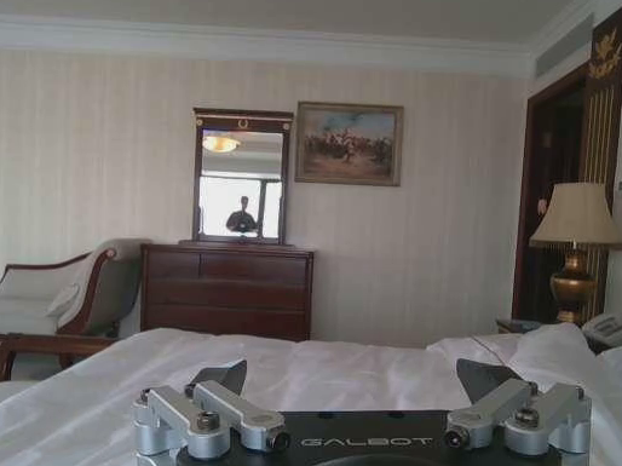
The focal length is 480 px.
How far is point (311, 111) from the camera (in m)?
3.60
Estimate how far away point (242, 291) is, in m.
3.20
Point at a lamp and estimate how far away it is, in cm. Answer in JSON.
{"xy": [579, 223], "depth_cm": 228.5}
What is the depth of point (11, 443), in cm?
80.1
